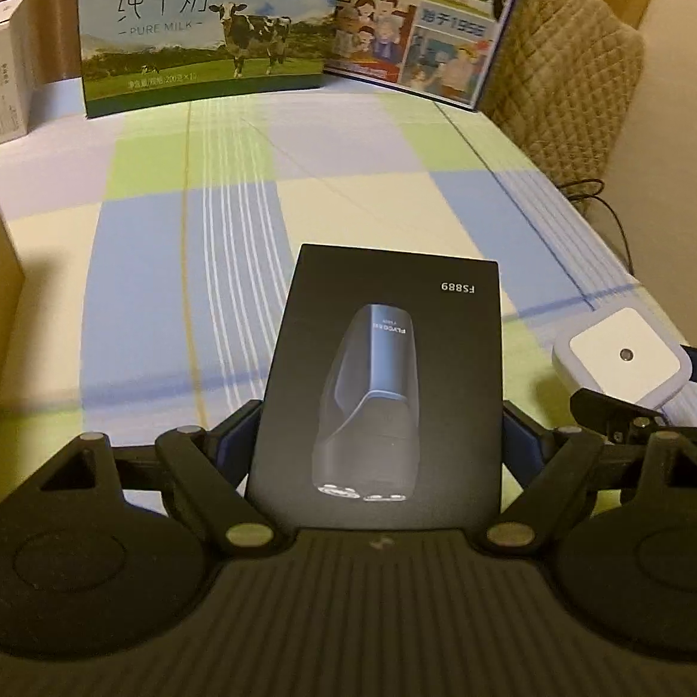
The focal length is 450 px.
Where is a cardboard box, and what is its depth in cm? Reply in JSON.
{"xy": [380, 425], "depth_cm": 12.7}
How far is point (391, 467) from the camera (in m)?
0.121
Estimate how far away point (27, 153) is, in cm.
31.6
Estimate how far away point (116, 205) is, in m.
0.298
